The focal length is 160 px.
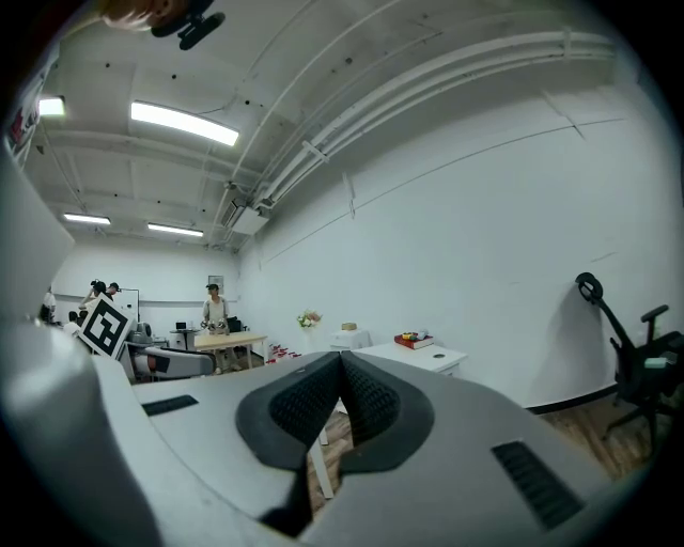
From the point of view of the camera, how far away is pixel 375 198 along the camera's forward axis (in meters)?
1.63

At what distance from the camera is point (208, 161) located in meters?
1.95

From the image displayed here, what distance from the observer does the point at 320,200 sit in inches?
88.79

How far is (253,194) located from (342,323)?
266.7 centimetres

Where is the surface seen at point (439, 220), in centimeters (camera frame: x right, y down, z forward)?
(83.4, -42.4, 119.5)

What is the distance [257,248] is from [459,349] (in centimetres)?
414.6

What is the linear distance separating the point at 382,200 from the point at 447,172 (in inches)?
26.85

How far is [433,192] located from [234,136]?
2.06 m

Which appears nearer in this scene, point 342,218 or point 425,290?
point 425,290

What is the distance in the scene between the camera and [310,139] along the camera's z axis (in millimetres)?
2073

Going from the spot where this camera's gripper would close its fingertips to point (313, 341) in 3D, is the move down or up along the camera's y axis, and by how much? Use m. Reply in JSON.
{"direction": "down", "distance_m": 0.443}

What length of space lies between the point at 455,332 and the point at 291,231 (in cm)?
269.4

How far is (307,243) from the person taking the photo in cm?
236.2

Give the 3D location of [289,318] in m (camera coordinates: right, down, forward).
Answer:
(-0.850, 0.795, 2.563)

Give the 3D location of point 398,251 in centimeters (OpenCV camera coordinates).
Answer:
(53.4, -18.1, 143.5)

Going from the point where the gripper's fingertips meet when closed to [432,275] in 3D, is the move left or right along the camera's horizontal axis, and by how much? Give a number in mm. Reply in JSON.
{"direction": "right", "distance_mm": 763}

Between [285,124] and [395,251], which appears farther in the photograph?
[285,124]

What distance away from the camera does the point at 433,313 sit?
3.895 ft

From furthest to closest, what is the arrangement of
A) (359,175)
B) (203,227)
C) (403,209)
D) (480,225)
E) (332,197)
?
(203,227) → (332,197) → (359,175) → (403,209) → (480,225)

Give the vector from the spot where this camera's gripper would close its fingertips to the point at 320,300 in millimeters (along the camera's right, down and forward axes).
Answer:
(-257, 335, 1982)

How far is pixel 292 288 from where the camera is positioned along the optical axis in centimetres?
254.9

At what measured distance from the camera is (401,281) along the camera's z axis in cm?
139.7

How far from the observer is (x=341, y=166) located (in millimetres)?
2027

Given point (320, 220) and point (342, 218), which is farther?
point (320, 220)

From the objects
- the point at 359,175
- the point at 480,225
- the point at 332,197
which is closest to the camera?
the point at 480,225

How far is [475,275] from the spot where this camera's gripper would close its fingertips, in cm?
134.9

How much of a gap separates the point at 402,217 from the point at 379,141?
3.649 ft
